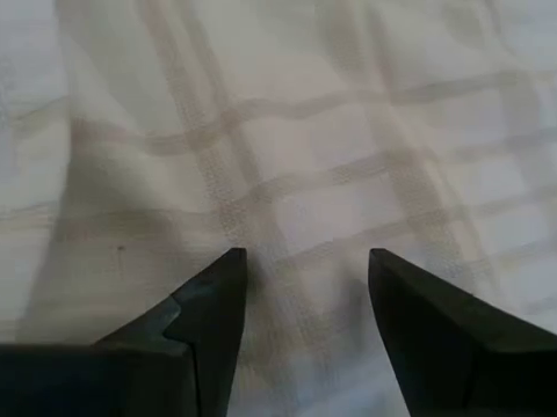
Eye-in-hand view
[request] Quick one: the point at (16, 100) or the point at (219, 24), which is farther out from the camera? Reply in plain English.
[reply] Looks like the point at (219, 24).
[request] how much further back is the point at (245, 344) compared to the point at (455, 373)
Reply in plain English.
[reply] Approximately 36 millimeters.
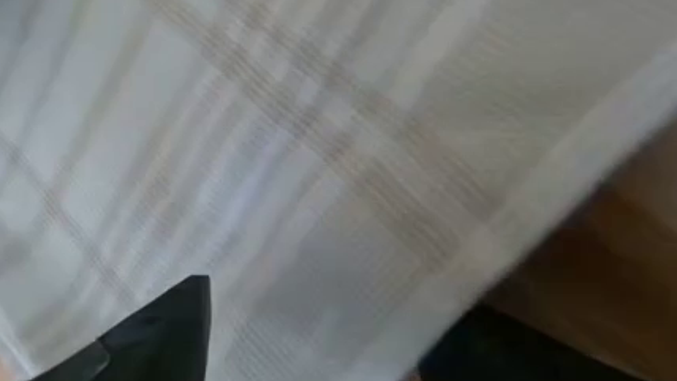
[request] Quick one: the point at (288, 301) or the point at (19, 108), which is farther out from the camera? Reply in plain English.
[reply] Looks like the point at (19, 108).
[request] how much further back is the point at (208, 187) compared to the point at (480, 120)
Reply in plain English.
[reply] Approximately 22 millimeters.
